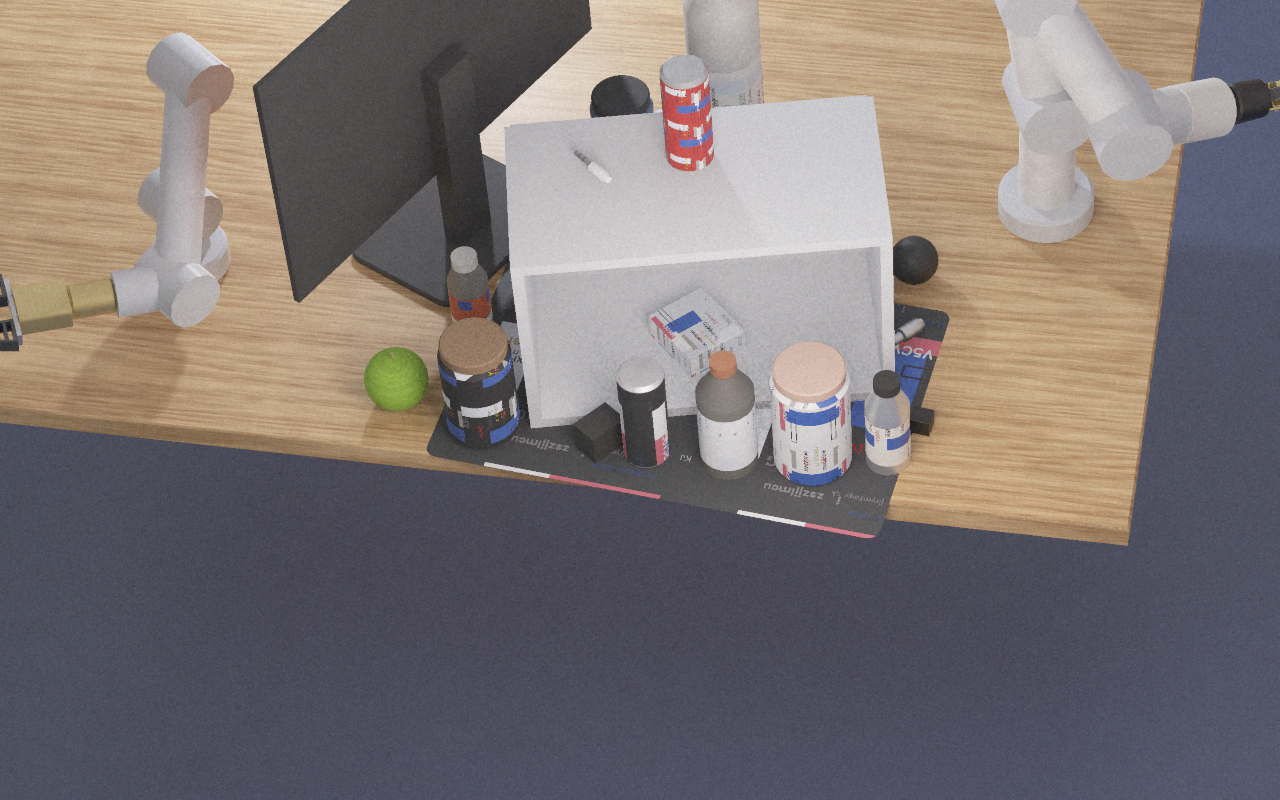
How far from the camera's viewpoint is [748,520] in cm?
502.9

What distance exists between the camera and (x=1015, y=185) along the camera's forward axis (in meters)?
4.350

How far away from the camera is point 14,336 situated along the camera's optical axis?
411.2cm

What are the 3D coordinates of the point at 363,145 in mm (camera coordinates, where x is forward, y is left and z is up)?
(4155, 309, 285)

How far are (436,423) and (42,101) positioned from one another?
757mm

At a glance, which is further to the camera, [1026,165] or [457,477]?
[457,477]

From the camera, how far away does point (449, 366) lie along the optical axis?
4.084 metres

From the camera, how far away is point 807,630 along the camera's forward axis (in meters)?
4.898

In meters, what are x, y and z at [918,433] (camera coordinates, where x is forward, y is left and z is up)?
(4.149, -0.311, -0.037)

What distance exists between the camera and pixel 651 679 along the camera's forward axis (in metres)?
4.861

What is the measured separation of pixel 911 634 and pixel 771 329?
2.523 ft

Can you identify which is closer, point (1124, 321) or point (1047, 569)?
point (1124, 321)

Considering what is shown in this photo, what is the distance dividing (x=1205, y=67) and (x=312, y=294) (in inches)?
69.21

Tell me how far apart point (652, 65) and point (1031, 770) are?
1.018 m

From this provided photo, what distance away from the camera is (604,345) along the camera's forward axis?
4.252 metres

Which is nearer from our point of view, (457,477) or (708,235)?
(708,235)

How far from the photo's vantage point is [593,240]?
4.017m
